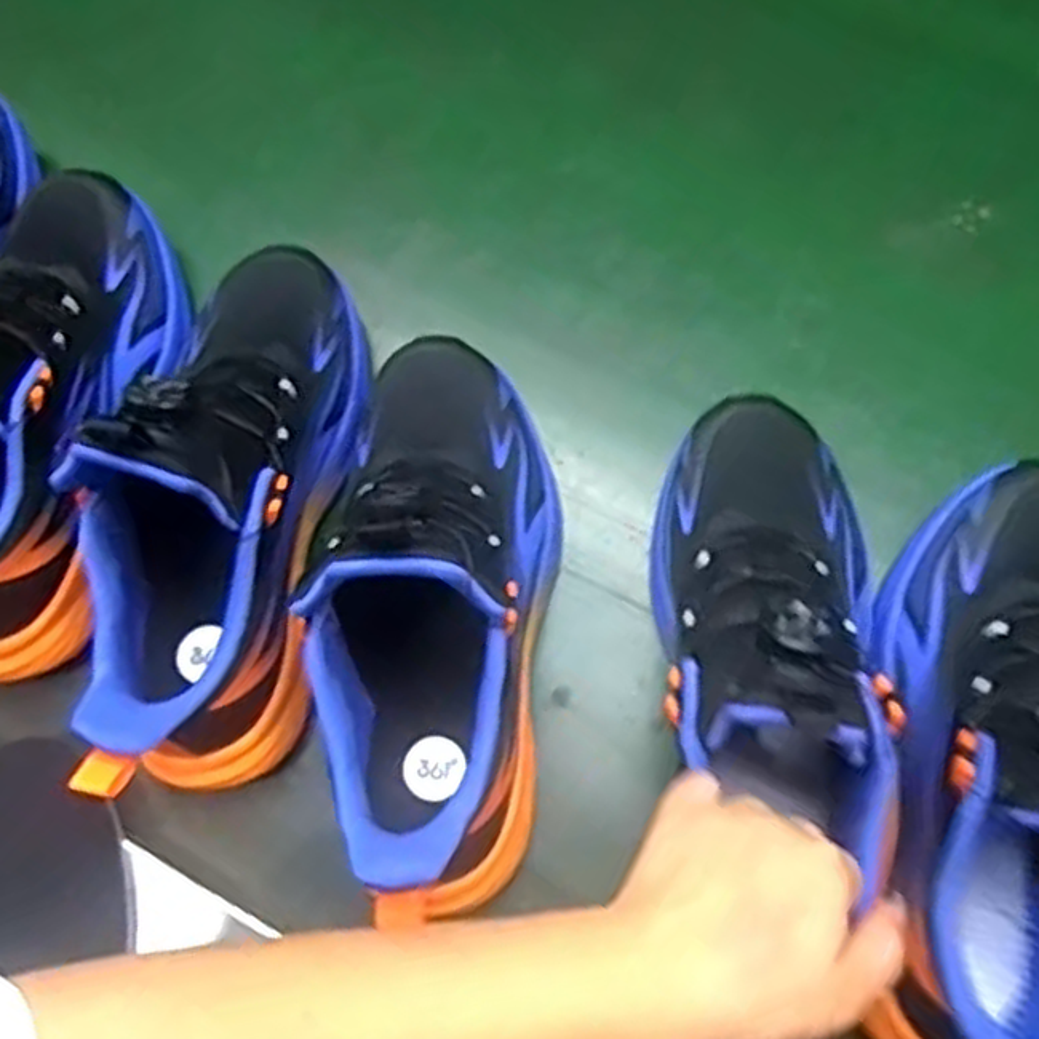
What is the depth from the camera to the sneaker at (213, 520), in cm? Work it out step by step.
Opposite edges: (280, 243), (178, 789)
Actual size parallel to the image plane ≈ 24.1 cm
Size in the image = √((280 − 178)² + (789 − 243)²) = 555 px
Focal length ≈ 1080 px
Depth = focal length × actual size ÷ size in the image = 1080 × 24.1 ÷ 555 = 46.9 cm
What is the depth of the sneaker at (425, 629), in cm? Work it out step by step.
Opposite edges: (451, 338), (391, 928)
Actual size parallel to the image plane ≈ 24.8 cm
Size in the image = √((451 − 391)² + (928 − 338)²) = 593 px
Depth = focal length × actual size ÷ size in the image = 1080 × 24.8 ÷ 593 = 45.2 cm
